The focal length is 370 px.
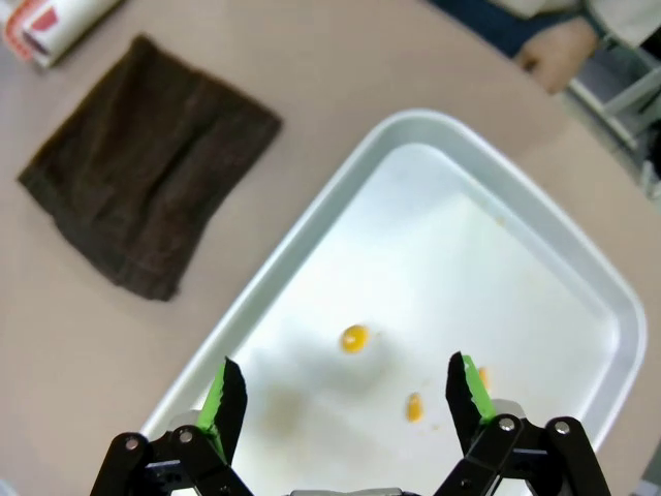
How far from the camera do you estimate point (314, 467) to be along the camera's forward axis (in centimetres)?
22.7

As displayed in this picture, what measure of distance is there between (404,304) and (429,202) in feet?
0.25

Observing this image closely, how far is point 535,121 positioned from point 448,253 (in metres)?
0.16

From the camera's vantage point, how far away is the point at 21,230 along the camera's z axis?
0.749 feet

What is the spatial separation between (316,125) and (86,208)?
0.576 feet

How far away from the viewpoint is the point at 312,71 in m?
0.27

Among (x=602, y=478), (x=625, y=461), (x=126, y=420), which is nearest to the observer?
(x=602, y=478)

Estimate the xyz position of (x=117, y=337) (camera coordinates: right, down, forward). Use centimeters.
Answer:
(-14.7, 5.6, 22.8)

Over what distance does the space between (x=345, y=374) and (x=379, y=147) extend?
0.507ft

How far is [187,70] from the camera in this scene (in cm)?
25.3

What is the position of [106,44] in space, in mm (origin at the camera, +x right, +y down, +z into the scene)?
(-200, -188, 258)

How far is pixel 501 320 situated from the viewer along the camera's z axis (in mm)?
256

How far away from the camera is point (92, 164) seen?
22.8 centimetres

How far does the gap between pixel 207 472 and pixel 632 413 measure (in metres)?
0.38

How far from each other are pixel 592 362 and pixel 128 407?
36.6 cm

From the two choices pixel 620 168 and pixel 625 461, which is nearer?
pixel 625 461

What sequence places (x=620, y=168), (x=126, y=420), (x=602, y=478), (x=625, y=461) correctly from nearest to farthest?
(x=602, y=478) < (x=126, y=420) < (x=625, y=461) < (x=620, y=168)

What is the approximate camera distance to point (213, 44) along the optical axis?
268 mm

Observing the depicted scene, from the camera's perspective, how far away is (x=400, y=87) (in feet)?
0.92

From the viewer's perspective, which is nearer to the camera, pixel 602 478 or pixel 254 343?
pixel 602 478

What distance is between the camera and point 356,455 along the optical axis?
23.2 cm

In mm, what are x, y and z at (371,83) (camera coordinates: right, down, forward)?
(32, -136, 277)
